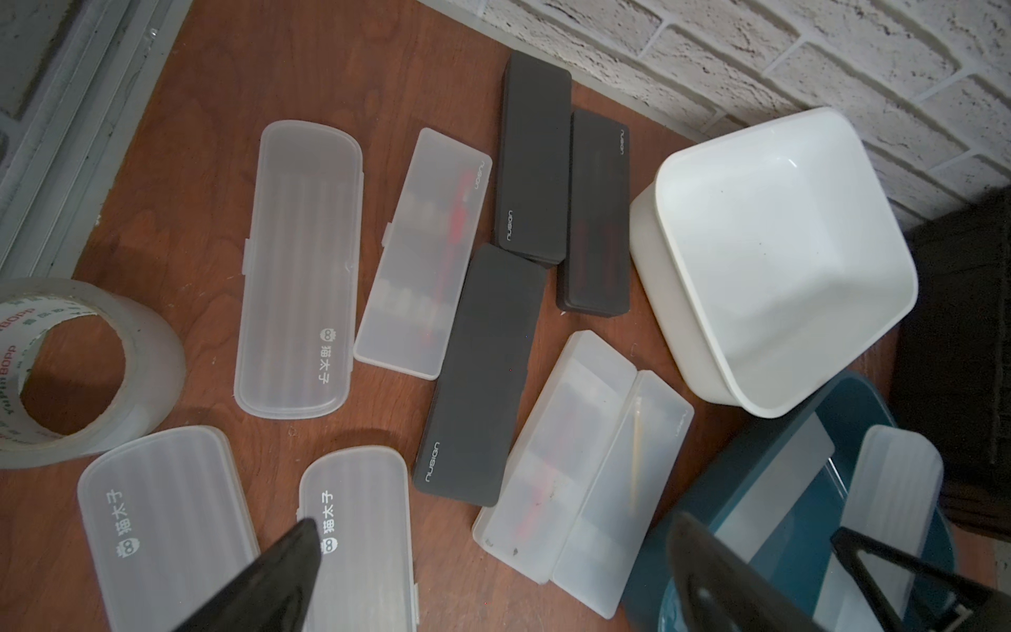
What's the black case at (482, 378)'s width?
2.8 inches
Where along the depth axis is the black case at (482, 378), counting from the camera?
11.5 inches
